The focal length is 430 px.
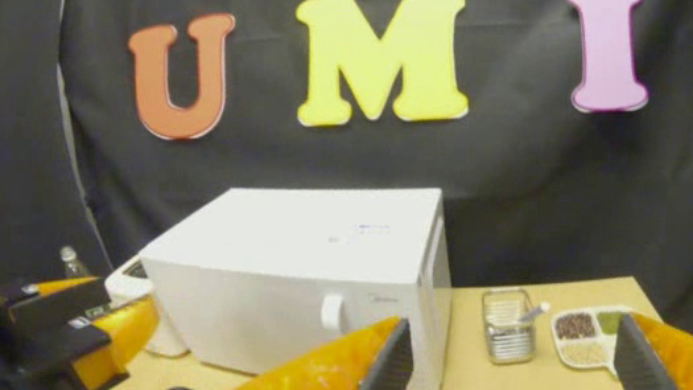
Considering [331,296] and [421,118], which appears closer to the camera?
[331,296]

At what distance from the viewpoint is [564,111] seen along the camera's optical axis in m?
0.740

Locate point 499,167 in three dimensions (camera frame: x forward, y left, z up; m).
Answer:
(0.813, -0.308, 0.063)

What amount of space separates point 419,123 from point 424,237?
0.406 metres

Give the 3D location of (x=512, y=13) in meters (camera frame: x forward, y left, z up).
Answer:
(0.736, -0.314, 0.418)

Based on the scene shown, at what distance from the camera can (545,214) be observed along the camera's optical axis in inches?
32.23

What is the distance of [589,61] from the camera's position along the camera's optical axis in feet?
2.271

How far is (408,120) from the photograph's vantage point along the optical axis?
0.872m

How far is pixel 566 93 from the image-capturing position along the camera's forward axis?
729mm

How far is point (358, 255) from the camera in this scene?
513mm

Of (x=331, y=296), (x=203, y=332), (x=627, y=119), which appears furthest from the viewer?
(x=627, y=119)

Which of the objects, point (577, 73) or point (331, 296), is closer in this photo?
point (331, 296)

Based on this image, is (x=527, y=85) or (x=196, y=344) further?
(x=527, y=85)

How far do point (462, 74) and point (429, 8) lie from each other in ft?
0.576

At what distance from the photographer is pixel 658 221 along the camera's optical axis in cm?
74.2

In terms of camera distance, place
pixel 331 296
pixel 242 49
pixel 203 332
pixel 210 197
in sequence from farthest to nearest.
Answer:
pixel 210 197 → pixel 242 49 → pixel 203 332 → pixel 331 296

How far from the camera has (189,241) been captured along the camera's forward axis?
608 millimetres

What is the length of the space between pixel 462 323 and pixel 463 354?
0.087 metres

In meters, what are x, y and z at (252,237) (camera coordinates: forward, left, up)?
(0.602, 0.138, -0.068)

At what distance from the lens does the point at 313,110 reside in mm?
909

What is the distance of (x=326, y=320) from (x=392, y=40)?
646mm

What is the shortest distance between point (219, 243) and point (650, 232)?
857 millimetres

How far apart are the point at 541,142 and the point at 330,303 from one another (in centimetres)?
56.8
